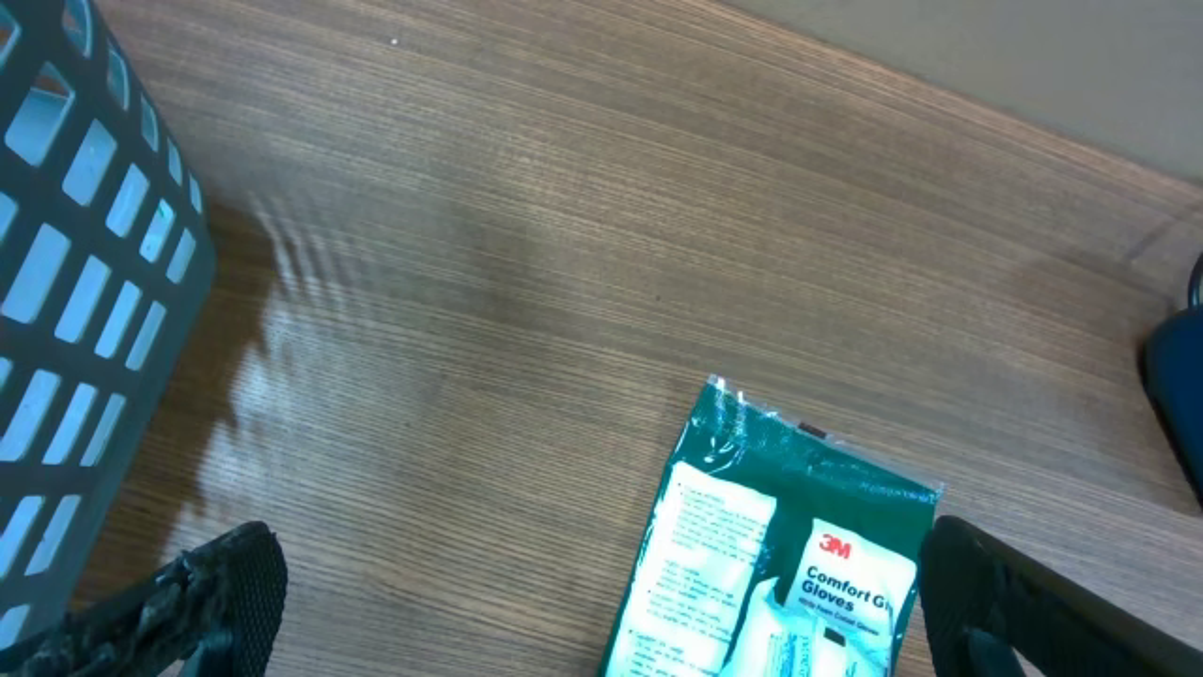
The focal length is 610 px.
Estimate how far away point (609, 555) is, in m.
0.288
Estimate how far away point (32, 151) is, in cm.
15.2
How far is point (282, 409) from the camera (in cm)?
28.1
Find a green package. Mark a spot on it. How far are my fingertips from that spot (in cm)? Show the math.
Where the fingertips would meet: at (597, 556), depth ≈ 9.5 cm
Green package: at (775, 576), depth ≈ 28.3 cm
Ahead = object depth − fingertip depth = 28.3 − 9.5 = 18.8 cm
Right of the fingertips ≈ 8.1 cm
Down from the fingertips ≈ 7.6 cm
Total distance = √(ahead² + right² + down²) = √(18.8² + 8.1² + 7.6²) = 21.8 cm
